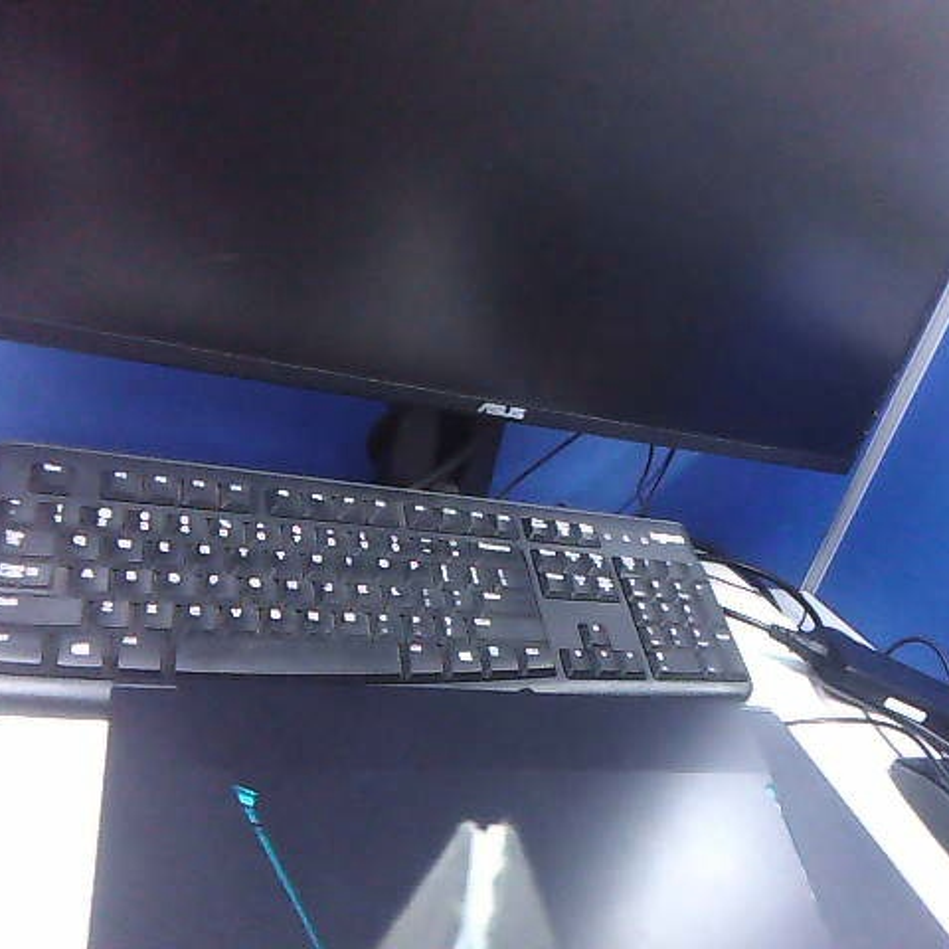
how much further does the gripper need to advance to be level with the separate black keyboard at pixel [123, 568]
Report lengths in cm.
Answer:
29.2 centimeters or so.
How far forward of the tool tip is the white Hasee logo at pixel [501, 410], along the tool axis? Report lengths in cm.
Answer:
About 42.0 centimeters, forward only.
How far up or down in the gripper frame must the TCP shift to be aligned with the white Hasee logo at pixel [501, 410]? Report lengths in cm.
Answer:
The up/down offset of the white Hasee logo at pixel [501, 410] from the tool axis, in the gripper frame, is 14.4 centimeters down.
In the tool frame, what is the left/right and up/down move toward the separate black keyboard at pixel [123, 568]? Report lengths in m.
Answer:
The gripper should go 0.210 meters to the left and 0.170 meters down.
